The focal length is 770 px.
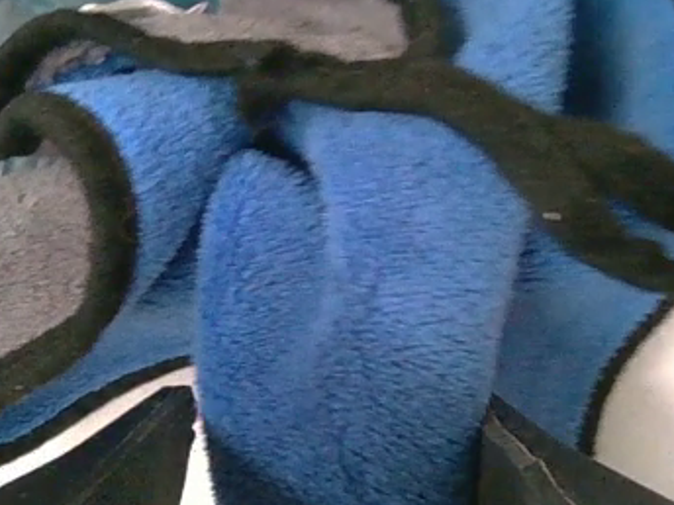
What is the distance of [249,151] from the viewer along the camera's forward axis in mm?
134

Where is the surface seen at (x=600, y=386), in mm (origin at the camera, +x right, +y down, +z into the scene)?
(57, 29, 165)

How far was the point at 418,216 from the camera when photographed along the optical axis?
116mm

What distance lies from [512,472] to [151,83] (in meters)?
0.087

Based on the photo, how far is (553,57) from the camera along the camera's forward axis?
13.3 centimetres

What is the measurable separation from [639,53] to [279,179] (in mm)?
74

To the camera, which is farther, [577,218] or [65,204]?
[65,204]

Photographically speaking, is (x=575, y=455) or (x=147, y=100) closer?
(x=575, y=455)

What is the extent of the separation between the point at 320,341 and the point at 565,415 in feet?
0.225

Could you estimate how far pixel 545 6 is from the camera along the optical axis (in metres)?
0.140

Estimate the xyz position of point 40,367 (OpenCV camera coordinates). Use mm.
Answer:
(-50, 19, 127)

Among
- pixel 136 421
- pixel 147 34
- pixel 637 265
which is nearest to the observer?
pixel 637 265

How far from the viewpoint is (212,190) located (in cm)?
13.2

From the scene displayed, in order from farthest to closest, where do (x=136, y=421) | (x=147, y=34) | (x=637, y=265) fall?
(x=147, y=34), (x=136, y=421), (x=637, y=265)

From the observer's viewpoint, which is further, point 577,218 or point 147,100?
point 147,100

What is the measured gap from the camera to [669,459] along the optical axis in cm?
17.9

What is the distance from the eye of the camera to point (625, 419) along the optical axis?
185 millimetres

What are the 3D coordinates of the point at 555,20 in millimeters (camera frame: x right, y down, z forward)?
(38, -40, 138)

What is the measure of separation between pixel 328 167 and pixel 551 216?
3.9 cm

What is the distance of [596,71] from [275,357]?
0.086m

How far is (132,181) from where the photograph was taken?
0.123 meters

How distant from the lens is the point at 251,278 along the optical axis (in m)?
0.124
